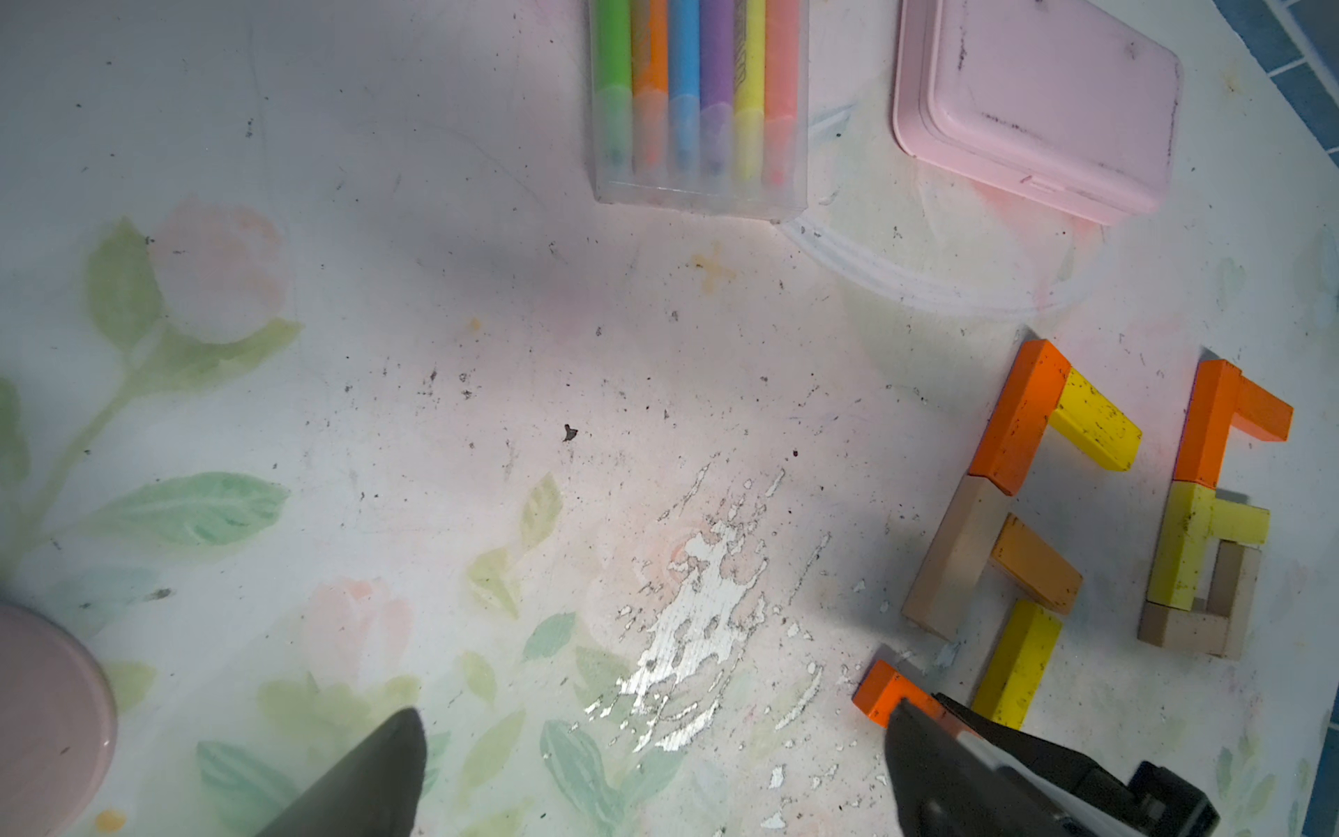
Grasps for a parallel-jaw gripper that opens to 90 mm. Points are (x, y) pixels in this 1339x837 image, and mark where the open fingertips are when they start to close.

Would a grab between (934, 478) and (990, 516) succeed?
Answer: No

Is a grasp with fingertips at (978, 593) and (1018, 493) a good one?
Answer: Yes

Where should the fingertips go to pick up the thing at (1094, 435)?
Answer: [[984, 587], [1017, 502]]

